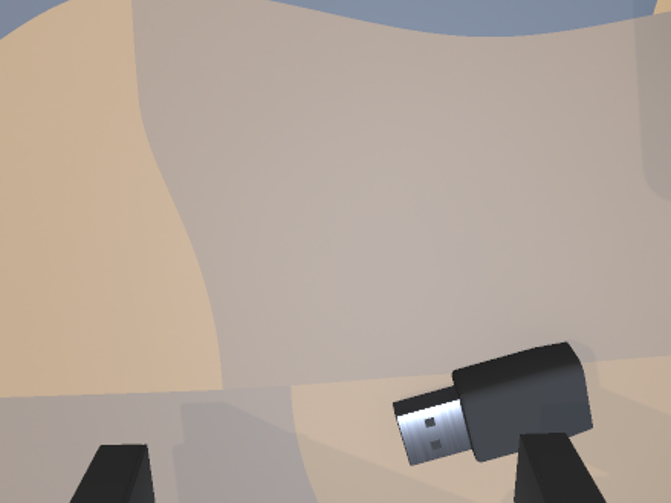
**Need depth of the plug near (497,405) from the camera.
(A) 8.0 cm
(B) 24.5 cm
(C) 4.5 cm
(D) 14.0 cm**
(D)

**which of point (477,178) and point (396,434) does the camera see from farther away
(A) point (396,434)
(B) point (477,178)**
(A)

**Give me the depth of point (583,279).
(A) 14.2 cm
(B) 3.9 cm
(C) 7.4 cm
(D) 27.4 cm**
(A)

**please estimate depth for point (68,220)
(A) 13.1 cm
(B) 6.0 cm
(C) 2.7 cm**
(A)

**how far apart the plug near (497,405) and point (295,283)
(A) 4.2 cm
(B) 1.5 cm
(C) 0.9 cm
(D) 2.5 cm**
(A)

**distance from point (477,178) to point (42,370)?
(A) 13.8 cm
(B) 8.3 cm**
(B)

